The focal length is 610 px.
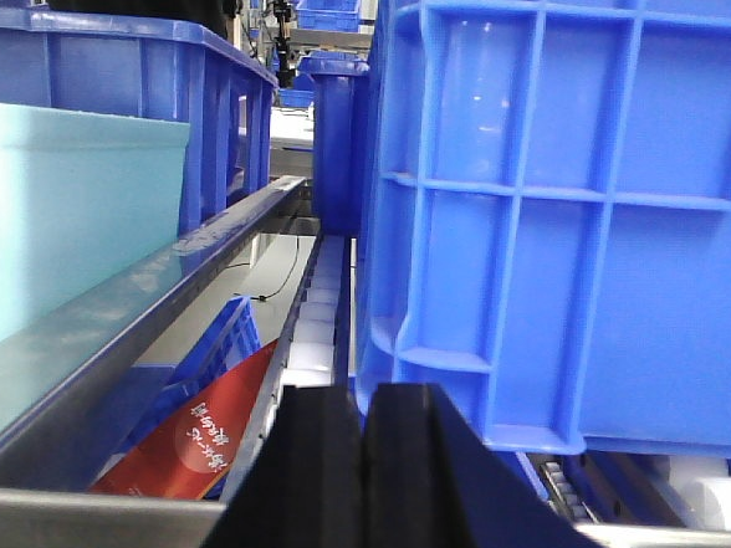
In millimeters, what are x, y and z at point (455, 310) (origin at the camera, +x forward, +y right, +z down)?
(209, 30, 12)

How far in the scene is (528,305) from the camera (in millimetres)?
208

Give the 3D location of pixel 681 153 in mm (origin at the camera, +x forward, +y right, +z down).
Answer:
(196, 100, -38)

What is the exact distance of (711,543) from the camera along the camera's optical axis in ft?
0.60

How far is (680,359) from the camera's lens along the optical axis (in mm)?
220

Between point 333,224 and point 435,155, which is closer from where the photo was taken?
point 435,155

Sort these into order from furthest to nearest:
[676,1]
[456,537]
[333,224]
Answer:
[333,224] > [676,1] > [456,537]

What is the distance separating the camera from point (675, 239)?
0.20 metres

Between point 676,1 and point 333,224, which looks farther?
point 333,224

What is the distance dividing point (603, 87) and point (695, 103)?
1.19 inches

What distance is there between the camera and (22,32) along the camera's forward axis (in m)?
0.43

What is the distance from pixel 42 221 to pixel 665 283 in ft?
0.82

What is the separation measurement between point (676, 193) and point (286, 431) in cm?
16.2

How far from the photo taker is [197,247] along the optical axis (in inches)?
17.52

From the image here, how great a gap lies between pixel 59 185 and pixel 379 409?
23.9cm

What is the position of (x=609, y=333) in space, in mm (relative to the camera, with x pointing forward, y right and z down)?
(215, 84, 21)

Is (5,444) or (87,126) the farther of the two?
(87,126)

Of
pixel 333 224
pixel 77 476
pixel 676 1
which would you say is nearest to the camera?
pixel 676 1

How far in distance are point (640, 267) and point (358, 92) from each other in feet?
1.51

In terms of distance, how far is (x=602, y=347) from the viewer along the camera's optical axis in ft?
0.71

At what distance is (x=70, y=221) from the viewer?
296mm

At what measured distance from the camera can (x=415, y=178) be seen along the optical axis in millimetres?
195

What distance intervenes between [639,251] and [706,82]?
55 mm
